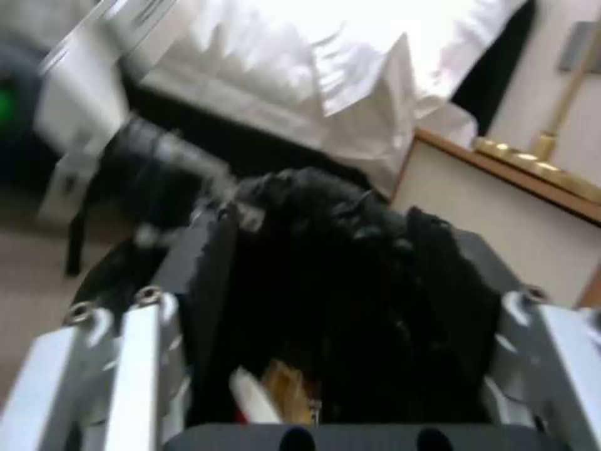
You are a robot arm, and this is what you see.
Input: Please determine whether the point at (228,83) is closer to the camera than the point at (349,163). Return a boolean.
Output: true
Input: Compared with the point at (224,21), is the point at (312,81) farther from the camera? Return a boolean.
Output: true
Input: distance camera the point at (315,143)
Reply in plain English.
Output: Roughly 63.4 cm.
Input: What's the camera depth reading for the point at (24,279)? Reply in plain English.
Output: Looks like 58.1 cm.
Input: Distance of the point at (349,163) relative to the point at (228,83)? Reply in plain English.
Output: It comes to 28.8 cm.
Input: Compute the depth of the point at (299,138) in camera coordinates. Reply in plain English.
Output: It's roughly 62.3 cm from the lens.
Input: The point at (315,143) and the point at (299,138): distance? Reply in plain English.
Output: 3.6 cm or so.
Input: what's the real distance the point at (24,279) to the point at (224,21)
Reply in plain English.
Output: ~52.6 cm
